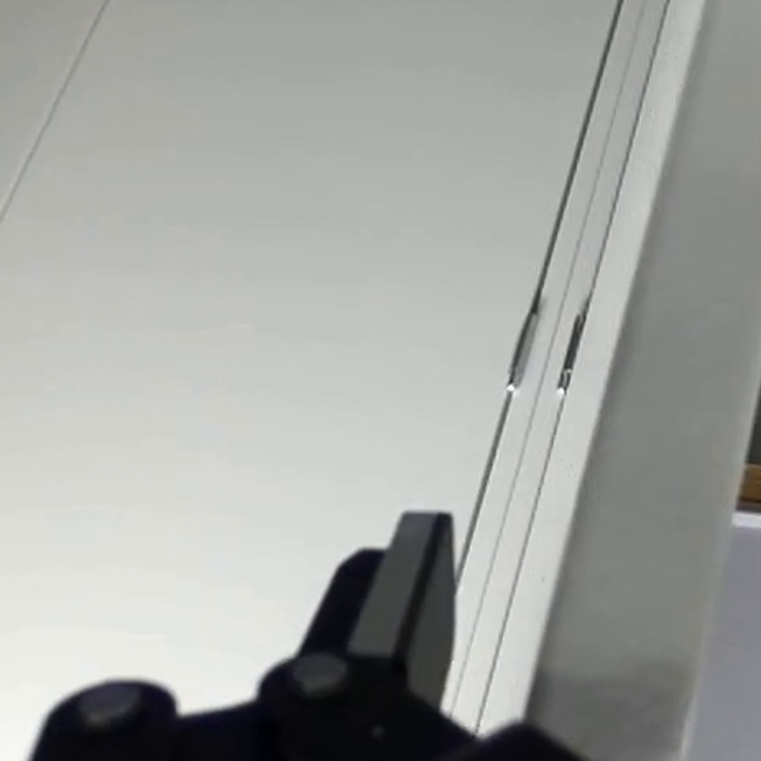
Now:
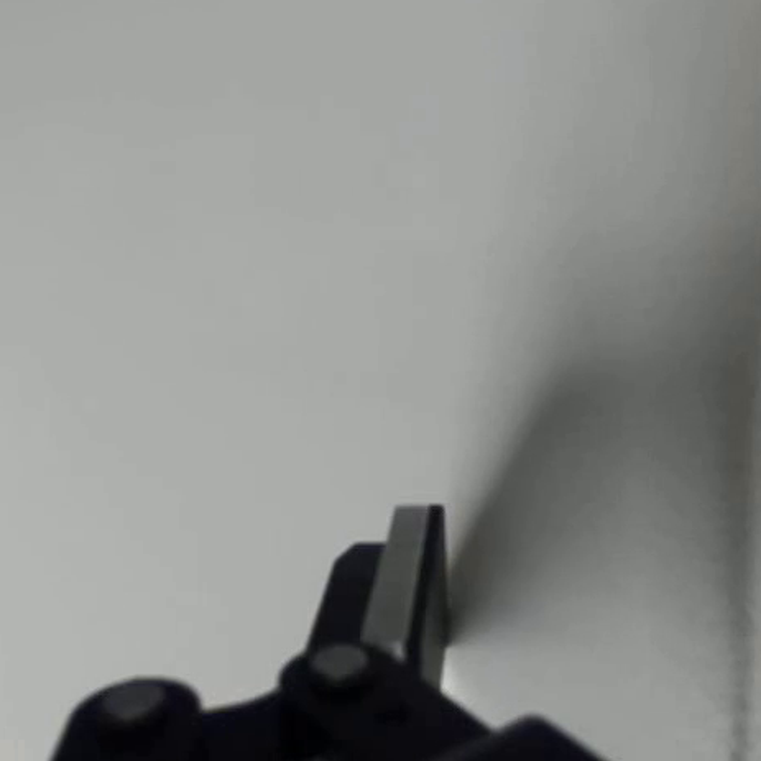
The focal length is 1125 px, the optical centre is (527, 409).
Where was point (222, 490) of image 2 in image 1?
out of view
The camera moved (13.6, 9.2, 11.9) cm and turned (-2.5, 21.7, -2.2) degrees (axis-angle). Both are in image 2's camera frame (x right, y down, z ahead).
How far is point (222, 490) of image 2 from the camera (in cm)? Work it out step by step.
Same point in image 1: out of view, so can't triangulate
Estimated depth: about 55.6 cm
